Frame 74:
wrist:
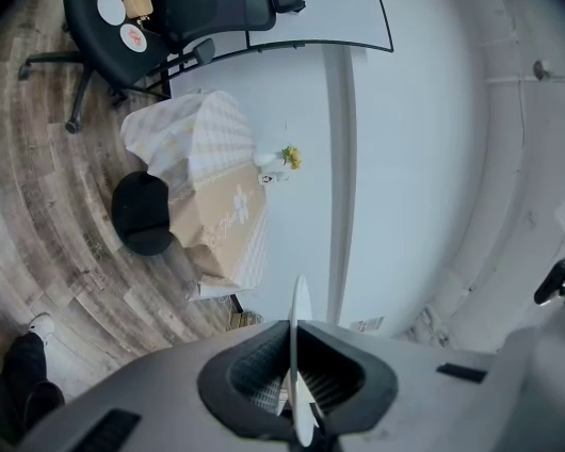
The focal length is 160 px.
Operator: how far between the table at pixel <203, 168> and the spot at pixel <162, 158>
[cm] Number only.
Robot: 10.9
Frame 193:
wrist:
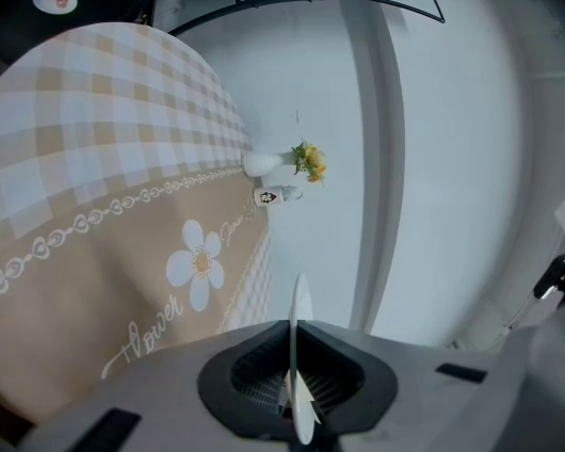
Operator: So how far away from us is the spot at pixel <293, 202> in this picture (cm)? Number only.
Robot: 82.3
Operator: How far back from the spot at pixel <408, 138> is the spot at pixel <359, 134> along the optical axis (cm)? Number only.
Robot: 13.7
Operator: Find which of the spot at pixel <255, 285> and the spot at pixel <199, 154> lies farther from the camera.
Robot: spot at pixel <255, 285>
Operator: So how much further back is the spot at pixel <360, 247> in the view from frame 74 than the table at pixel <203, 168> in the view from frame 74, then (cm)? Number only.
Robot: 88.1
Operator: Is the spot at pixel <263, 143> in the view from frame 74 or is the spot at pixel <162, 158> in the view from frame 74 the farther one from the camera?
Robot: spot at pixel <263, 143> in the view from frame 74
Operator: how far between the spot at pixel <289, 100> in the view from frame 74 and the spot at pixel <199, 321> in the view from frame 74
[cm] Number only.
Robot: 184.8
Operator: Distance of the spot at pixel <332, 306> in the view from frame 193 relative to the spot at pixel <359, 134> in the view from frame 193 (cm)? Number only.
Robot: 109.7
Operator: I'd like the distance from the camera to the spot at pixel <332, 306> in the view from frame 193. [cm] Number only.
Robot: 105.1
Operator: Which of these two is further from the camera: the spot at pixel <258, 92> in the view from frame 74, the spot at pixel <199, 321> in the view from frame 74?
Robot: spot at pixel <199, 321> in the view from frame 74
